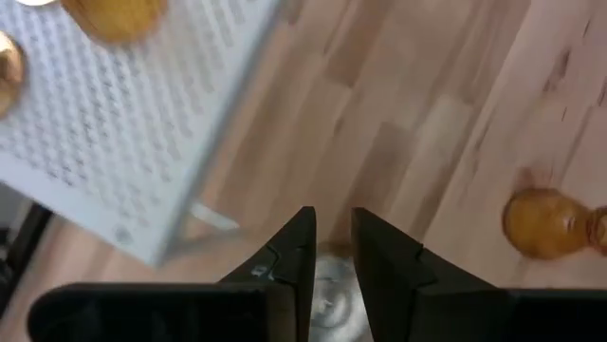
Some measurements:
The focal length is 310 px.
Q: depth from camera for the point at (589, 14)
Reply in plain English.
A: The estimated depth of the point at (589, 14) from the camera is 31.1 centimetres.
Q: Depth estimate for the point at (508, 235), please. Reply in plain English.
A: The camera is separated from the point at (508, 235) by 30.0 centimetres.
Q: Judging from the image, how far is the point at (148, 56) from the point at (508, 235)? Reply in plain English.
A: Measured in 3D, the distance from the point at (148, 56) to the point at (508, 235) is 34.9 centimetres.
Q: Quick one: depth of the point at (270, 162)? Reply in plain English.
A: The estimated depth of the point at (270, 162) from the camera is 34.5 centimetres.
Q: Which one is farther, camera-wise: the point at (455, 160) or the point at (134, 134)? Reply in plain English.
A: Given the point at (455, 160) and the point at (134, 134), the farther one from the lens is the point at (455, 160).
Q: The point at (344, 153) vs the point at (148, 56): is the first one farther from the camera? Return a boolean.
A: True
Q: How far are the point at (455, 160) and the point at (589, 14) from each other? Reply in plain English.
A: The Euclidean distance from the point at (455, 160) to the point at (589, 14) measures 19.9 centimetres.
